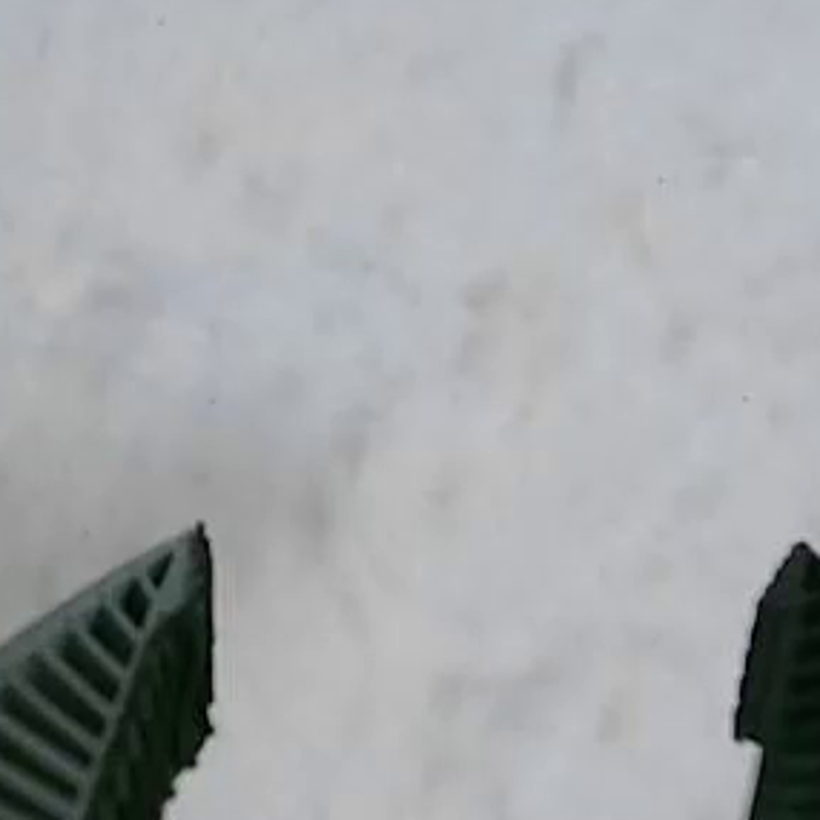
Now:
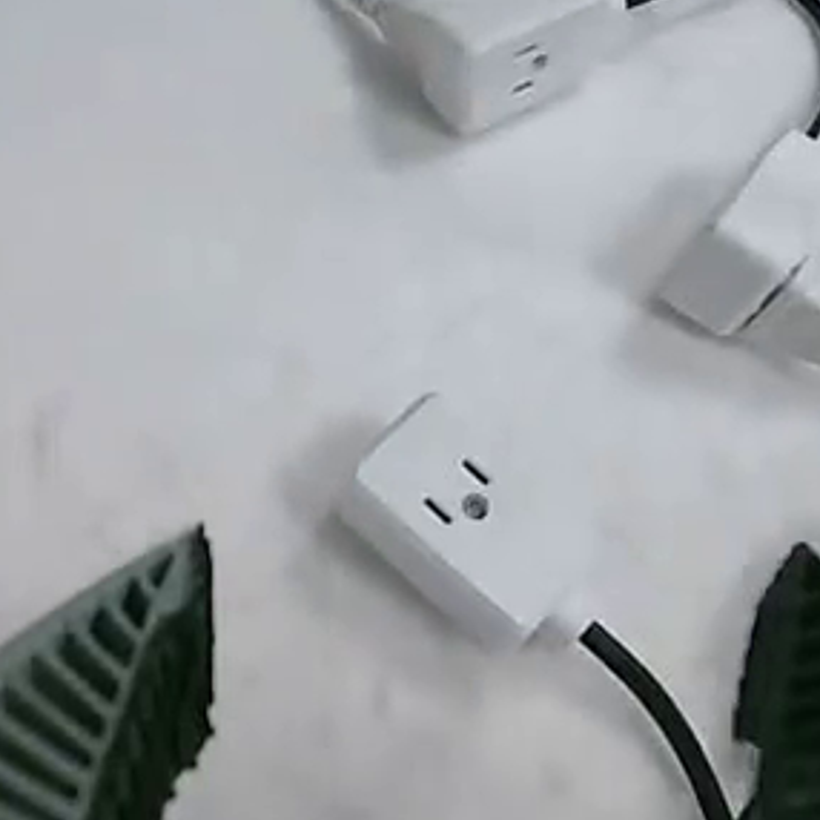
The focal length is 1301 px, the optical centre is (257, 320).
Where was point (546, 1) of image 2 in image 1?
out of view
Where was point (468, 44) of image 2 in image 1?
out of view
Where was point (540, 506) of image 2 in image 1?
out of view
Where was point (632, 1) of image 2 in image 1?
out of view
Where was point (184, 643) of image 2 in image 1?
on the gripper
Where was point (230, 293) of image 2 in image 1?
out of view
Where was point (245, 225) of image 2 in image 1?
out of view
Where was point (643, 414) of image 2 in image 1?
out of view
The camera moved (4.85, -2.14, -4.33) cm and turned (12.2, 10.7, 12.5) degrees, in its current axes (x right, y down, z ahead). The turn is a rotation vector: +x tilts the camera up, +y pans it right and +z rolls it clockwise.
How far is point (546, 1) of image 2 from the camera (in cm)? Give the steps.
Match in image 1: out of view, so can't triangulate
Estimated depth ≈ 30.4 cm
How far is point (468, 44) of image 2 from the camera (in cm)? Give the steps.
Match in image 1: out of view, so can't triangulate
Estimated depth ≈ 29.4 cm
